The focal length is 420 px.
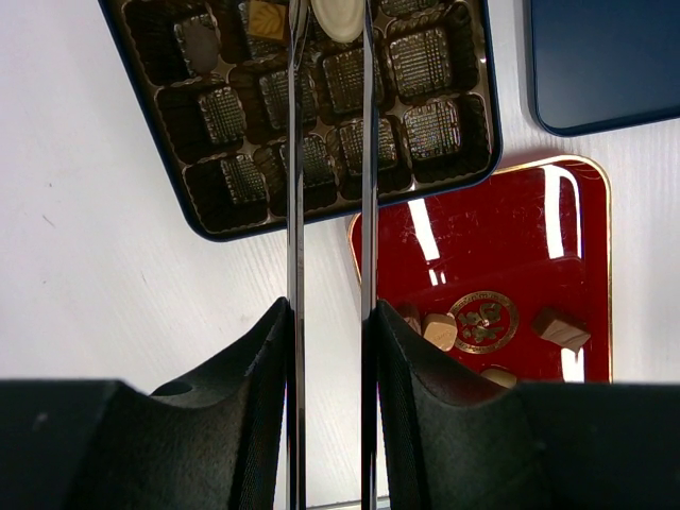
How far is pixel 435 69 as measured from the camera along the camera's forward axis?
253 millimetres

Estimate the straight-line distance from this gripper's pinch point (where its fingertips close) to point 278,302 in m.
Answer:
0.021

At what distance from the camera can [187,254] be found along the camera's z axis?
0.316 m

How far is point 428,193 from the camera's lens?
0.233 metres

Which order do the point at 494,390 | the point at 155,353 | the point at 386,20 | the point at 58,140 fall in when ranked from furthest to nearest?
1. the point at 155,353
2. the point at 58,140
3. the point at 386,20
4. the point at 494,390

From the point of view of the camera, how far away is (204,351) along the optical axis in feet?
1.147

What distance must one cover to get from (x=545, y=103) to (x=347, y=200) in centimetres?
13.8

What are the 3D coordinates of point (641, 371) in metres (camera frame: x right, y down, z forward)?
(0.237, 0.090, 0.326)

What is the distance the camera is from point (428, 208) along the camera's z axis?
28.7cm

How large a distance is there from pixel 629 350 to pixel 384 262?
0.671 ft

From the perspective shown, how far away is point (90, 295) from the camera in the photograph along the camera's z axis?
1.105 feet

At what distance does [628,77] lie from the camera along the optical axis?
24.6 cm

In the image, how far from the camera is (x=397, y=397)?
0.262 ft

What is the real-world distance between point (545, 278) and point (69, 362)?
15.79 inches

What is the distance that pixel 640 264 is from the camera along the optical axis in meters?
0.293

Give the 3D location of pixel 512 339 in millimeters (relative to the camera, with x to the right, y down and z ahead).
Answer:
(133, 64, 321)

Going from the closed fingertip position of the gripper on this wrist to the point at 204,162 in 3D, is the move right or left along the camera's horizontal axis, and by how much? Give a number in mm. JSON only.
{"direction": "left", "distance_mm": 77}

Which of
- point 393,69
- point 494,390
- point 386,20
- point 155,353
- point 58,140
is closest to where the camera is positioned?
point 494,390

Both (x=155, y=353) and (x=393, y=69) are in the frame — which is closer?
(x=393, y=69)

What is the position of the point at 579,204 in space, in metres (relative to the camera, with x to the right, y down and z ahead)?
(0.160, -0.036, 0.278)

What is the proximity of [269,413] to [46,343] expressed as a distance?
369 mm

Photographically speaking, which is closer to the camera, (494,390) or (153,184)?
(494,390)

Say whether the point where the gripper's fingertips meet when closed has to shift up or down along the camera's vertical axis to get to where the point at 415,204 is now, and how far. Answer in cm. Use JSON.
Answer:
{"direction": "up", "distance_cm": 5.4}

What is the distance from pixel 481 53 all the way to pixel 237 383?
0.199m

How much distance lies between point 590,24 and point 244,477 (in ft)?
0.938

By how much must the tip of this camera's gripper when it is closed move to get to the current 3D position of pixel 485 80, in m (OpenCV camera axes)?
(0.076, -0.107, 0.060)
